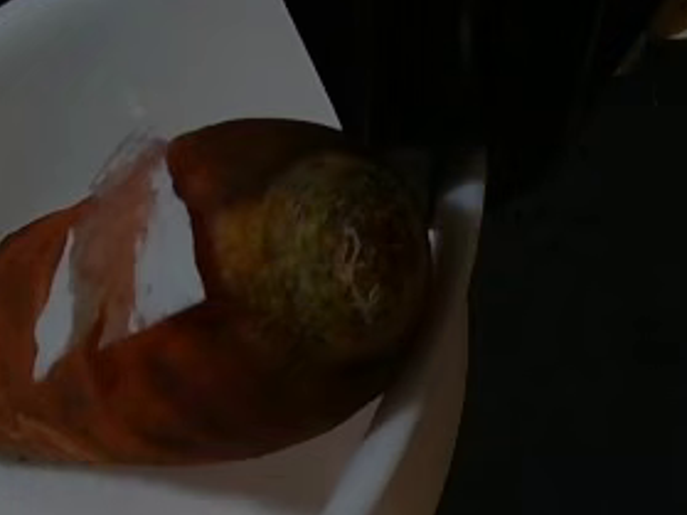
1. How far from the camera would you say the spot at pixel 16,255 is, in m? A rough figure will do.
0.15
2. How far into the scene is the spot at pixel 451,227, counting from the camera, in m? A rough figure will do.
0.10
3. If you measured straight from the spot at pixel 380,186 to the spot at pixel 16,255 with a ruler, what would you get, in m? A rough figure will do.
0.08
4. Check the photo: how much farther is the spot at pixel 43,28 than the spot at pixel 397,242, in m? A rough figure will do.
0.10
5. Work out how far the spot at pixel 116,383 is from the camera's viewpoint. In m, please. A rough figure will do.
0.13
